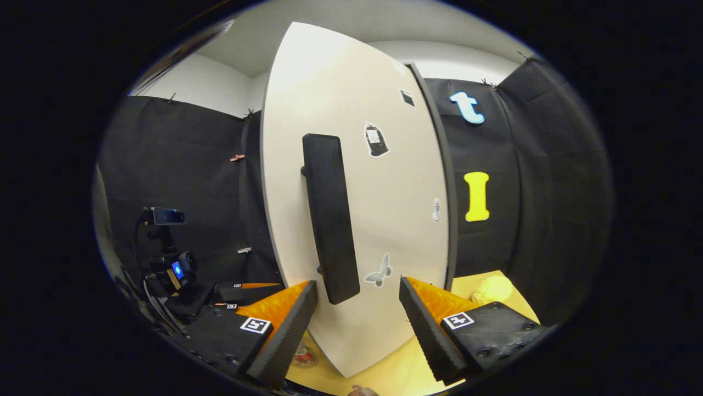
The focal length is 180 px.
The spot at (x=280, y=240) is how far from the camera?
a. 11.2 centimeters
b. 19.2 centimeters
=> a
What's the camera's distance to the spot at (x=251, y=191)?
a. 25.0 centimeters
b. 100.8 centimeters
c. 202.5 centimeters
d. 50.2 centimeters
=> b
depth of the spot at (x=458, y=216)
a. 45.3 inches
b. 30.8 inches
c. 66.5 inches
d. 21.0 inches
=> b
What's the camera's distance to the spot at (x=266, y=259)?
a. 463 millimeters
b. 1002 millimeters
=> b
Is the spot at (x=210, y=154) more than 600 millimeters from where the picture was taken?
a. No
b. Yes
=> b
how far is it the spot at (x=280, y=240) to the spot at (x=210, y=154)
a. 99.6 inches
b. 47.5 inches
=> b
